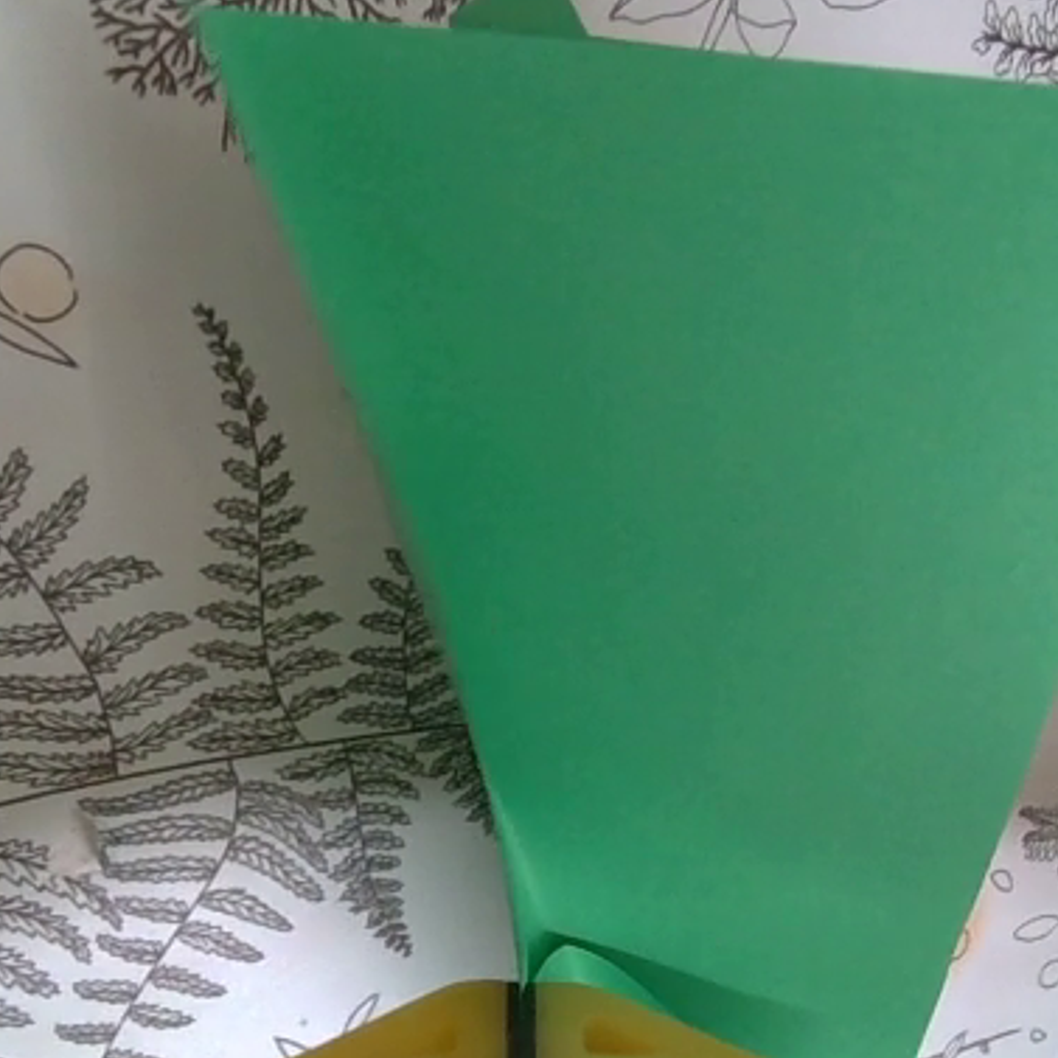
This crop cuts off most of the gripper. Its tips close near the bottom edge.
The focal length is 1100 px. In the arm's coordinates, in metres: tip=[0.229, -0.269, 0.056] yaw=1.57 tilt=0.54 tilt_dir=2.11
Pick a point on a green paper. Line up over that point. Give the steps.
Green paper: pixel (756, 369)
Spot straight below the gripper: (357, 868)
Error right in the picture: about 0.022 m
Error up in the picture: about 0.056 m
Picture right, in the arm's axes = (cos(yaw), sin(yaw)) = (cos(1.57), sin(1.57)) = (0.001, 1.000)
Picture up, in the arm's axes = (-sin(yaw), cos(yaw)) = (-1.000, 0.001)
Move = error right * picture right + error up * picture up = 0.022 * (0.001, 1.000) + 0.056 * (-1.000, 0.001) = (-0.056, 0.022) m
Goal = tip + move = (0.229, -0.269) + (-0.056, 0.022) = (0.173, -0.247) m
Length of the move = sqrt((-0.056)^2 + 0.022^2) = 0.060 m
Lined up before moving (within 0.02 m)? 0.060 >= 0.02, so no
